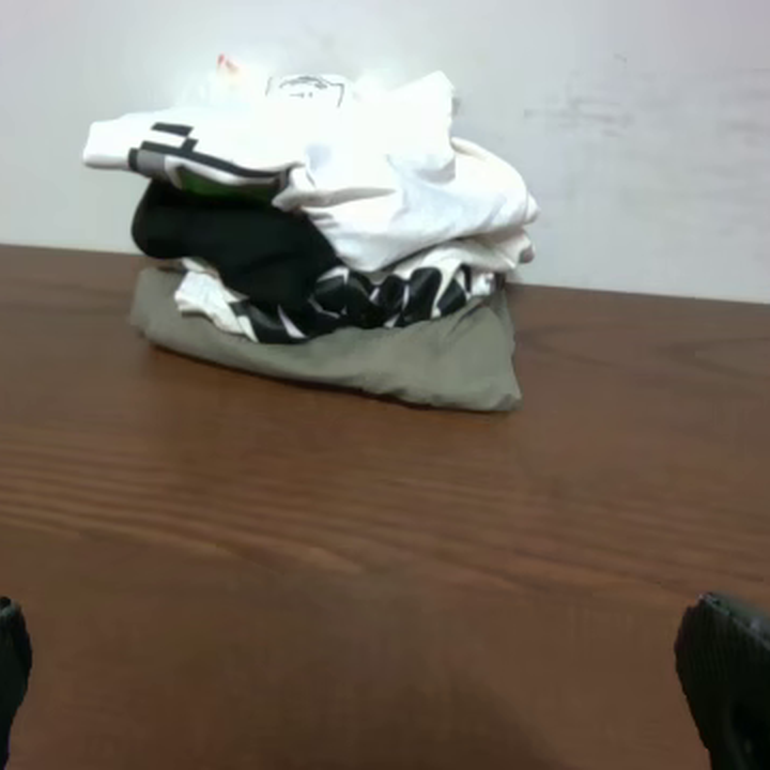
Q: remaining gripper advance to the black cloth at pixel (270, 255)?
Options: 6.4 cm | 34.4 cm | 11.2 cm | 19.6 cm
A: 34.4 cm
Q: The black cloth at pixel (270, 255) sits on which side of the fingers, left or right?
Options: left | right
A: left
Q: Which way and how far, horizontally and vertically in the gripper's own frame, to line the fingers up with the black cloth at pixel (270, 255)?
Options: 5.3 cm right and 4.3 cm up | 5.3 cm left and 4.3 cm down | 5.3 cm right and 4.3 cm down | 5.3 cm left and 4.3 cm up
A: 5.3 cm left and 4.3 cm down
